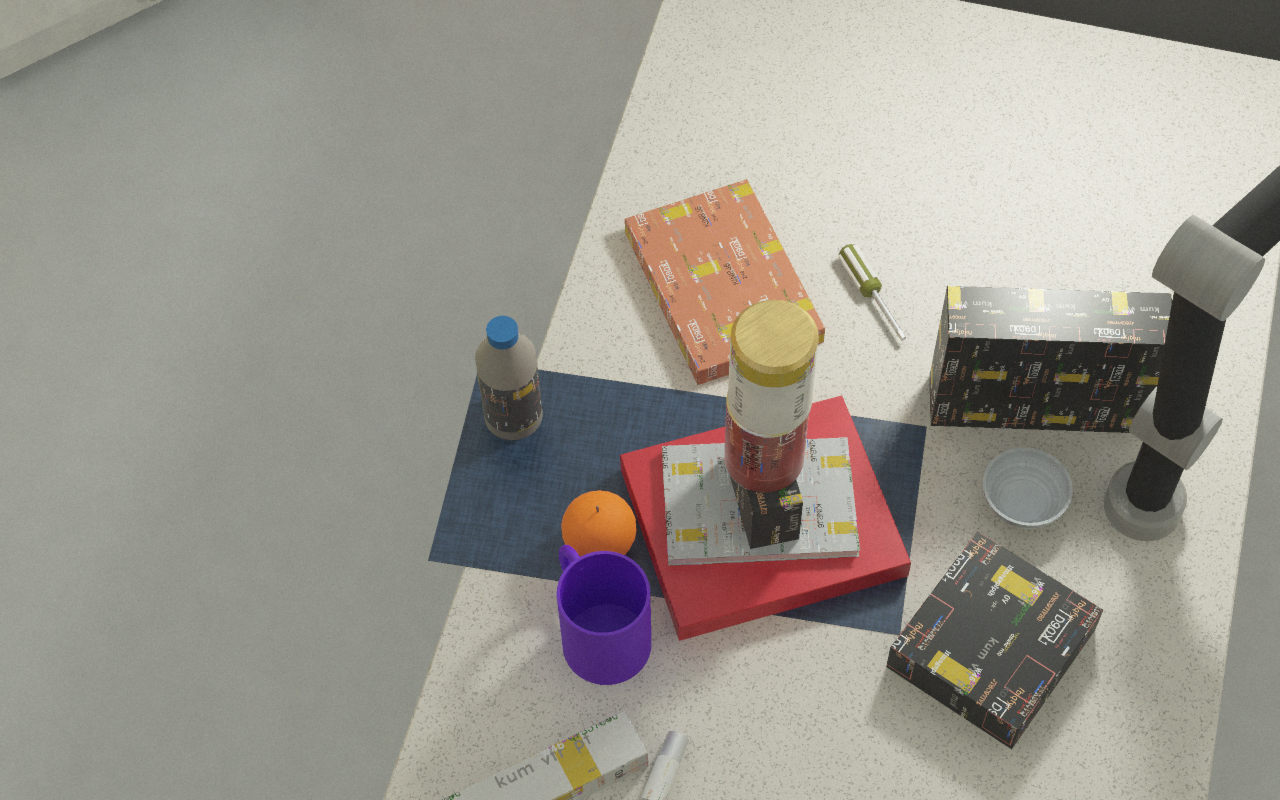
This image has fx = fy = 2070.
The picture puts the book at x=718, y=518 at a depth of 6.5ft.
The segment joining the bowl at x=1027, y=487 and the book at x=718, y=518 has a length of 1.0ft.
Measured from the camera, the screwdriver at x=866, y=281 is 7.0ft away.
In this image, the depth of the bowl at x=1027, y=487 is roughly 6.7ft.
The camera sees the mug at x=603, y=607 at a depth of 6.5ft.
The depth of the spot at x=122, y=223 exceeds that of the spot at x=994, y=626 by 3.8ft.
